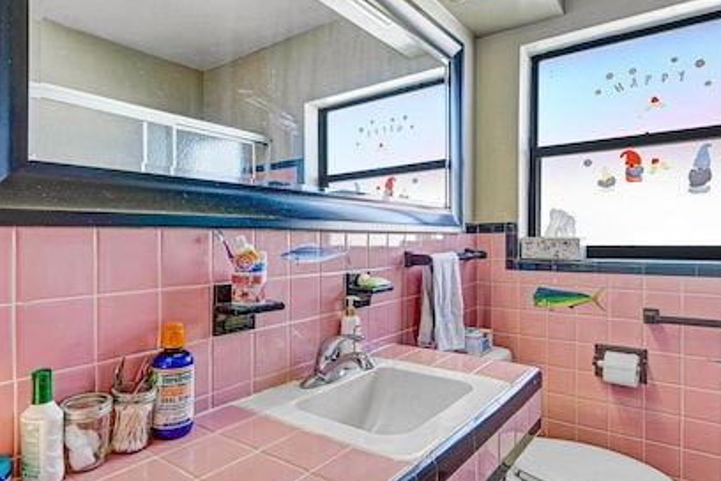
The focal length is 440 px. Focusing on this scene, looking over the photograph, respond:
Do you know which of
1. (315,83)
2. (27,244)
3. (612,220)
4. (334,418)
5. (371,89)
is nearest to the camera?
(27,244)

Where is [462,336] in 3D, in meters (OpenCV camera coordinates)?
(0.37, 0.36, 1.65)

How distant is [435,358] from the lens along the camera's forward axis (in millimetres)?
1324

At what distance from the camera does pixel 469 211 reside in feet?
6.70

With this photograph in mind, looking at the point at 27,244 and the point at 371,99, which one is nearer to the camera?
the point at 27,244

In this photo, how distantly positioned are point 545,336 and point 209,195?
61.5 inches

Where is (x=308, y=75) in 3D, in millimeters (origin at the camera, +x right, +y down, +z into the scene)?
(-152, -467, 1251)

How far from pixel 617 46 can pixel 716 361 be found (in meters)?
1.28

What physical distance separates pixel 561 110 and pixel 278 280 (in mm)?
1601

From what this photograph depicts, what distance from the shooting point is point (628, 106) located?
6.17ft

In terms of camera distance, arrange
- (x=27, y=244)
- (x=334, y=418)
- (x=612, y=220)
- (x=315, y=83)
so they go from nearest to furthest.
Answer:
(x=27, y=244), (x=334, y=418), (x=315, y=83), (x=612, y=220)

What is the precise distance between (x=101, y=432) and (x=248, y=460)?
231 millimetres

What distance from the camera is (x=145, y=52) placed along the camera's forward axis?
841mm

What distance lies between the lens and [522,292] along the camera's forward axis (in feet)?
6.39

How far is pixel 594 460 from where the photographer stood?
59.4 inches

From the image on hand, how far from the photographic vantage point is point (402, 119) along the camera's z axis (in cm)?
169

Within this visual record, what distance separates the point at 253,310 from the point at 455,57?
1494 mm

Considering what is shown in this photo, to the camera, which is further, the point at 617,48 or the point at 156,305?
the point at 617,48

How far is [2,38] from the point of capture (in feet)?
1.96

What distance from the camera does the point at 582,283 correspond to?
6.00 feet

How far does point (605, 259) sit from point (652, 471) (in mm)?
776

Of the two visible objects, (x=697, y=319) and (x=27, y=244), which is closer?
(x=27, y=244)

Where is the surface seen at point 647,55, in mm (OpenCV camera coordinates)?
(1146, -740, 1850)
